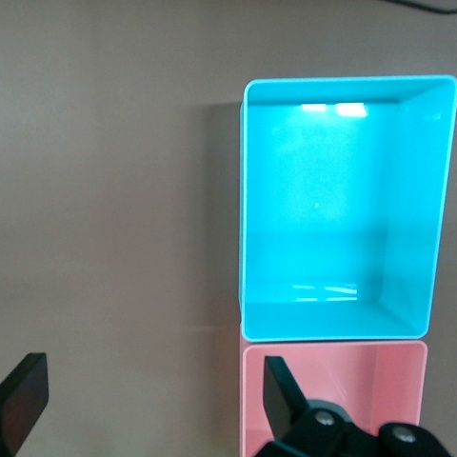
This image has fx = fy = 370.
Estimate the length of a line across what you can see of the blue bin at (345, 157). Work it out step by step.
Actual span ≈ 32.3 cm
Edge pixels: (349, 78), (349, 339)
Span in pixels = 339 − 78 = 261 px
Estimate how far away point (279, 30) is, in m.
0.492
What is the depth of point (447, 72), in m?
0.499
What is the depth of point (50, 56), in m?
0.502
